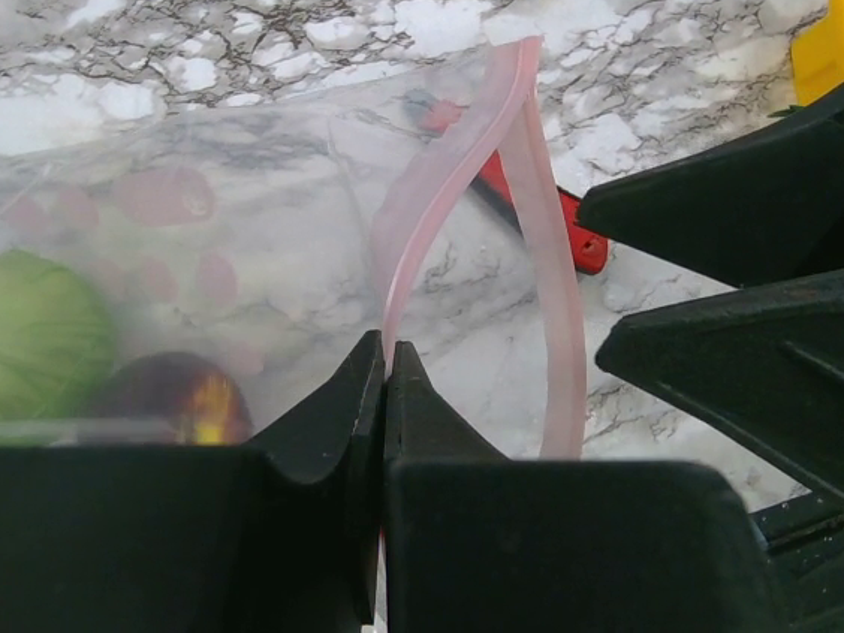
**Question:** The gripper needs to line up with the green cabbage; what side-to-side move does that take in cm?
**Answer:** Left: 17.8cm.

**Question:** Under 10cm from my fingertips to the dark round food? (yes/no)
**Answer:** No.

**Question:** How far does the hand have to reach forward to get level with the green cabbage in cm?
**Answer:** Approx. 7.7cm.

